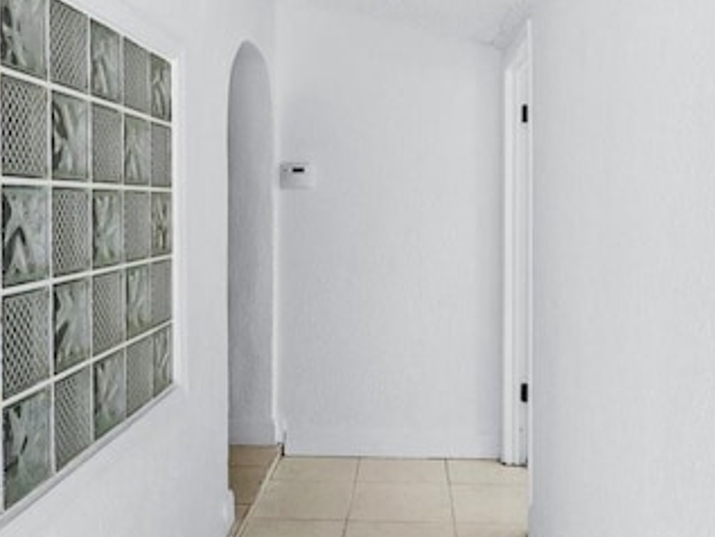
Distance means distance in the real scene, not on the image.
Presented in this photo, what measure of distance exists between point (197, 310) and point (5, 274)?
45.6 inches

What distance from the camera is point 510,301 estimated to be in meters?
4.08

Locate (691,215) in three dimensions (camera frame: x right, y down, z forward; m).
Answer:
(0.59, -0.09, 1.44)

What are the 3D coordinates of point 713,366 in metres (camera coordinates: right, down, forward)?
(0.59, 0.16, 1.36)

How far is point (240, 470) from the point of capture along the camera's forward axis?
13.3ft

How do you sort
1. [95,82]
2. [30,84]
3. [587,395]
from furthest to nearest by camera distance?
1. [587,395]
2. [95,82]
3. [30,84]

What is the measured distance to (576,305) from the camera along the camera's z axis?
7.98 feet

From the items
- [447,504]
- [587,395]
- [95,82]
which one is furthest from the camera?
[447,504]

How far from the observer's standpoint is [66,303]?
1.76m

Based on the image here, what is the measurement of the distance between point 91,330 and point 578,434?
4.58 feet

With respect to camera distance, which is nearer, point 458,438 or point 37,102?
point 37,102

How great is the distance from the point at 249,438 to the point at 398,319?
99 centimetres

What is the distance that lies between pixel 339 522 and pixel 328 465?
734 mm

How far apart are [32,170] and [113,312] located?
0.51 m

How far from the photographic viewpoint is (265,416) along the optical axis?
4.35 meters

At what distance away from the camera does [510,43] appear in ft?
13.2

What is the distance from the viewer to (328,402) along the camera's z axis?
4.38 meters

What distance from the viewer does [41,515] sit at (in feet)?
5.23

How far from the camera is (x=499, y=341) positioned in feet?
14.1

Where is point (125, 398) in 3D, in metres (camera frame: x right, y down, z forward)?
(-0.57, 0.32, 2.07)

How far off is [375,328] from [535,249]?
1.34m

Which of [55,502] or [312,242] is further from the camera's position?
[312,242]

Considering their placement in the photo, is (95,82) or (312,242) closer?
(95,82)
